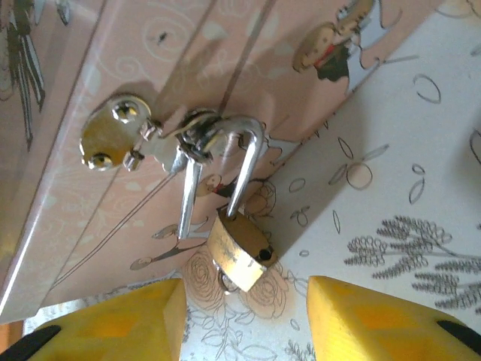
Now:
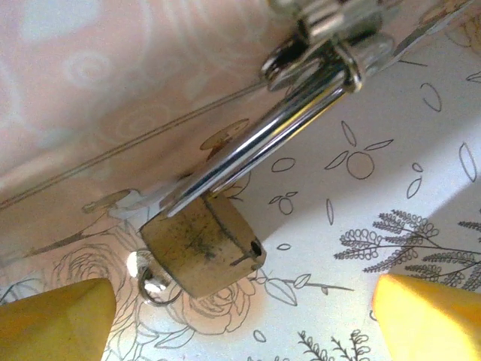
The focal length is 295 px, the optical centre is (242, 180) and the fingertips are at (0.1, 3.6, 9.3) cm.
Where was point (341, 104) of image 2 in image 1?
[336, 121]
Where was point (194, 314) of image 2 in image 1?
[253, 302]
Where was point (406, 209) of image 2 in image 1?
[409, 214]
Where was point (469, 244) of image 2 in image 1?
out of view
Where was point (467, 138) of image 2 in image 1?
[478, 123]
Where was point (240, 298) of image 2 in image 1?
[279, 293]
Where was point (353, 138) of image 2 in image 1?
[350, 151]
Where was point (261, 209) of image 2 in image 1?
[285, 223]
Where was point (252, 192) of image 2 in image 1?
[278, 210]
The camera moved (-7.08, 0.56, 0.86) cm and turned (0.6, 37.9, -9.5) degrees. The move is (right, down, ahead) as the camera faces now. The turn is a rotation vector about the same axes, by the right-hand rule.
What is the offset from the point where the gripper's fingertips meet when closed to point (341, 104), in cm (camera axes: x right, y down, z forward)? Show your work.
Same point in image 1: (336, 121)
Lens distortion: small
Corrected for the turn = (336, 121) rotated by (-0.6, -37.9, 9.5) degrees = (143, 124)
Parallax in x = 143 − 341 = -198 px
Pixels from centre = 143 − 242 = -99 px
Depth = (focal length × move right − pixels from centre × move ahead) ÷ parallax = (295 × (-7.08) − (-99) × 0.86) ÷ (-198) = (-2088.6 − (-85.14)) ÷ (-198) = -2003.46 ÷ (-198) = 10.1 cm
Right of the camera = (x − centre x) × depth ÷ focal length = (341 − 242) × 10.1 ÷ 295 = 3.4 cm
Down from the camera = (y − centre y) × depth ÷ focal length = (104 − 180) × 10.1 ÷ 295 = -2.6 cm
From the fingertips = (right, down, depth) − fingertips = (3.4, -2.6, 10.1) − (0.1, 3.6, 9.3) = (3.3, -6.2, 0.8) cm
Is that point where the fingertips would close? no
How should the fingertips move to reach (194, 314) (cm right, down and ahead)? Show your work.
Same point in image 1: (253, 302)
Lens distortion: small
Corrected for the turn = (253, 302) rotated by (-0.6, -37.9, 9.5) degrees = (0, 319)
Parallax in x = 0 − 194 = -194 px
Pixels from centre = 0 − 242 = -242 px
Depth = (focal length × move right − pixels from centre × move ahead) ÷ parallax = (295 × (-7.08) − (-242) × 0.86) ÷ (-194) = (-2088.6 − (-208.12)) ÷ (-194) = -1880.48 ÷ (-194) = 9.7 cm
Right of the camera = (x − centre x) × depth ÷ focal length = (194 − 242) × 9.7 ÷ 295 = -1.6 cm
Down from the camera = (y − centre y) × depth ÷ focal length = (314 − 180) × 9.7 ÷ 295 = 4.4 cm
From the fingertips = (right, down, depth) − fingertips = (-1.6, 4.4, 9.7) − (0.1, 3.6, 9.3) = (-1.7, 0.8, 0.4) cm
Is that point where the fingertips would close? yes
